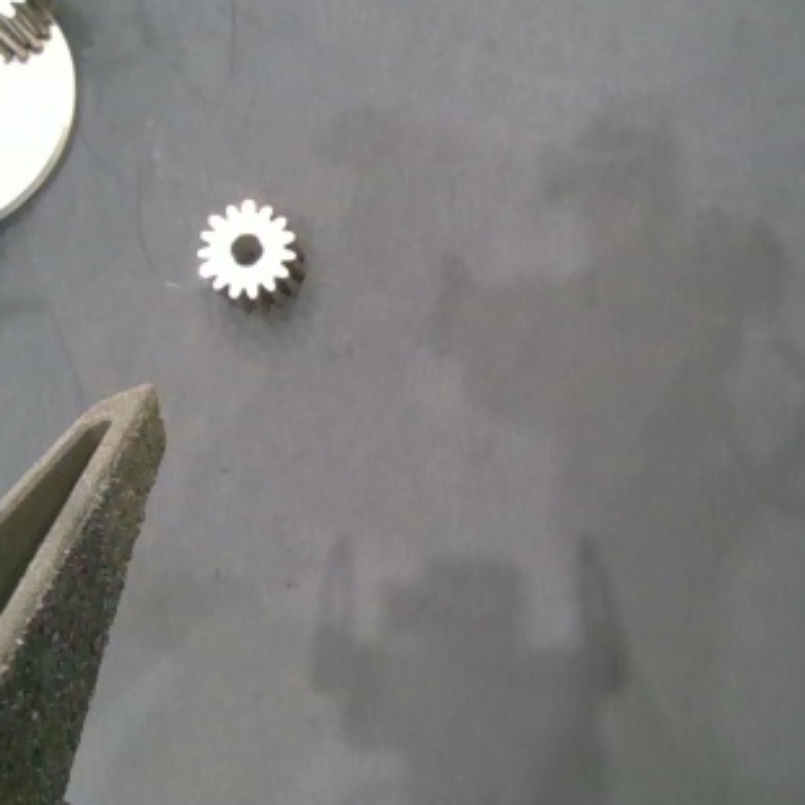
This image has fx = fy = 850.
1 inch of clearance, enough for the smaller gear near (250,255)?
No

